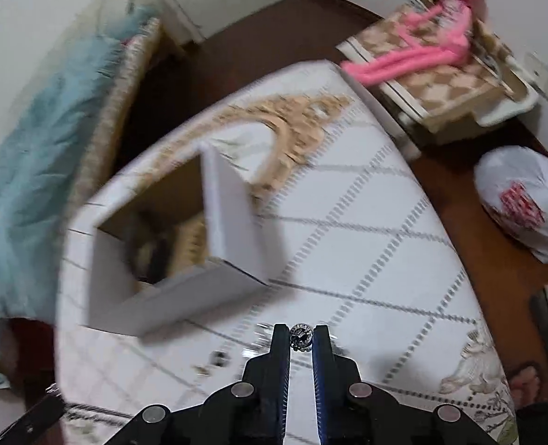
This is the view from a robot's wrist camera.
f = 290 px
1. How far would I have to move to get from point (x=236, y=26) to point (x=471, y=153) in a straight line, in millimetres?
approximately 1928mm
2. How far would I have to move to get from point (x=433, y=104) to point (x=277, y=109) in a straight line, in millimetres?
approximately 397mm
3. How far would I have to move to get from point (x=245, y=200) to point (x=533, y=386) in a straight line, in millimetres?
approximately 632mm
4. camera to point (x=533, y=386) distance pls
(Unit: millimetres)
approximately 322mm
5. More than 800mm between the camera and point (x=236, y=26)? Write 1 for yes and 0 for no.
1
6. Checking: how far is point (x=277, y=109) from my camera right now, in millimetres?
approximately 337mm
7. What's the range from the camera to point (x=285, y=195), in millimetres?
approximately 268mm
